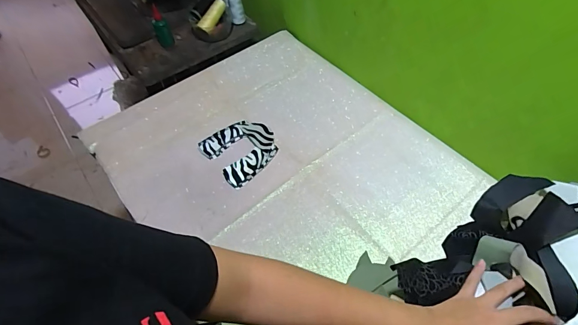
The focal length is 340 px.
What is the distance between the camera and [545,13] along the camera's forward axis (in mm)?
459

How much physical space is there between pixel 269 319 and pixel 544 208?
35.8 cm

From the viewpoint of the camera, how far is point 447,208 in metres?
0.634

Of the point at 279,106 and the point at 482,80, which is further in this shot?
the point at 279,106

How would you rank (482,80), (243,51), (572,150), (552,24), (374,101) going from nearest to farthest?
(552,24) < (572,150) < (482,80) < (374,101) < (243,51)

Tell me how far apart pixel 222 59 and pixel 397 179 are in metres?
0.579

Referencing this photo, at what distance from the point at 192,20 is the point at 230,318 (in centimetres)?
85.9

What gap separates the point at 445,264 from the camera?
0.462 metres

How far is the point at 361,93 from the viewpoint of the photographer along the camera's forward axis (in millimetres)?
831

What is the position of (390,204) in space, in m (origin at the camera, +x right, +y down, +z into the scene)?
(0.197, 0.082, 0.650)

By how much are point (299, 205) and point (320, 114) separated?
25.3 centimetres

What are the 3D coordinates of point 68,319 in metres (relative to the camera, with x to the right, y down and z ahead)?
(-0.115, 0.082, 0.183)

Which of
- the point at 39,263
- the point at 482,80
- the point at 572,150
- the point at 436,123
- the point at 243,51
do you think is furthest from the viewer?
the point at 243,51

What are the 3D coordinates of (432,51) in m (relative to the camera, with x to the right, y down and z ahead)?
(0.283, -0.218, 0.652)

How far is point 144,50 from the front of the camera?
3.125ft

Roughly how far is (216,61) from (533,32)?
28.81 inches

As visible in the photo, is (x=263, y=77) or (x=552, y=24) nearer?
(x=552, y=24)

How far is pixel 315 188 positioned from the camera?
68.0 cm

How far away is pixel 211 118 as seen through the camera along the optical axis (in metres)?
0.822

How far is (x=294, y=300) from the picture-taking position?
1.146ft

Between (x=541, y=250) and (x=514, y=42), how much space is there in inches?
12.52

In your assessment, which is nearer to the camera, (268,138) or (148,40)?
(268,138)

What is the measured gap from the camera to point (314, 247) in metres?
0.609
